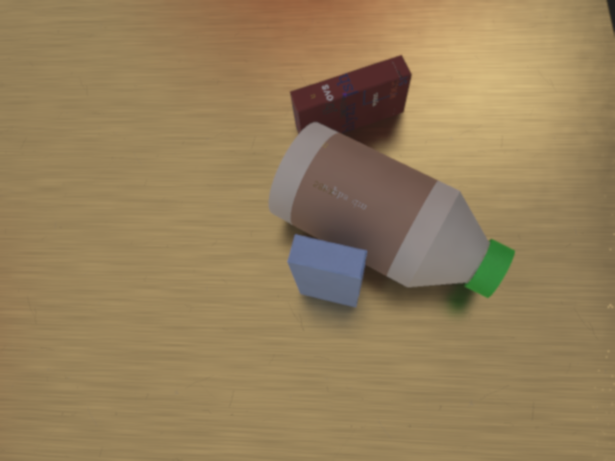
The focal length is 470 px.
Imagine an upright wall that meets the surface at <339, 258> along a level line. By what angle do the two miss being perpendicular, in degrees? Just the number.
0
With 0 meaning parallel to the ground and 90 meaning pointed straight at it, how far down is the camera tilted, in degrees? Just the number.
70
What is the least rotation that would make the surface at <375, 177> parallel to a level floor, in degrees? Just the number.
9
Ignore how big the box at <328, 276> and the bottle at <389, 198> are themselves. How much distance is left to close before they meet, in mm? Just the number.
6
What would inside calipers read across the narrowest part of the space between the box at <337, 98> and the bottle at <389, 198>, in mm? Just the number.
11
